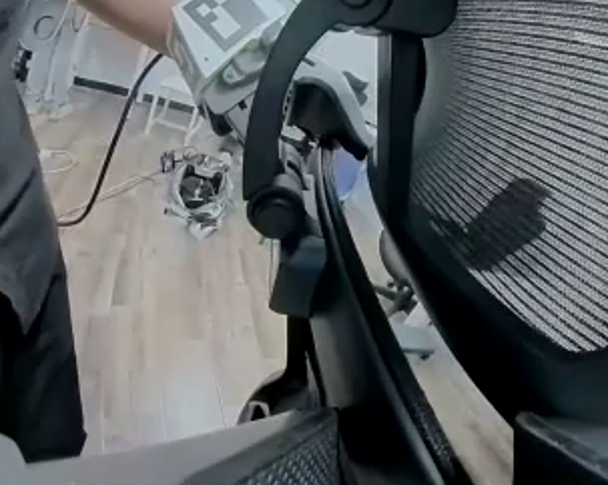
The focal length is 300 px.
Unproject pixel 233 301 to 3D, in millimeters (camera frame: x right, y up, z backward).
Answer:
(-300, -242, -1332)

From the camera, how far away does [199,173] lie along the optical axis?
1.809 m

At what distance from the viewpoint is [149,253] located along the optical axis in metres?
1.382

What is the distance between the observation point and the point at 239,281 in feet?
4.723

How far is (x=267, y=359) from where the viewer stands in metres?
1.148

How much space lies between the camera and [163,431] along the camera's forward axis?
84.6cm

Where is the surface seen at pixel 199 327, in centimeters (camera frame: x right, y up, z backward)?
(-40.3, -30.8, -117.7)

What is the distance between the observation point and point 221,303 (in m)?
1.303

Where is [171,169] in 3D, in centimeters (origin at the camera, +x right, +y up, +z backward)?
(-78.4, 42.3, -186.3)

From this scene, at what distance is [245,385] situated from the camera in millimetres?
1042

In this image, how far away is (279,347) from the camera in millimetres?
1210

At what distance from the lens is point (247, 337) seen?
1209 millimetres
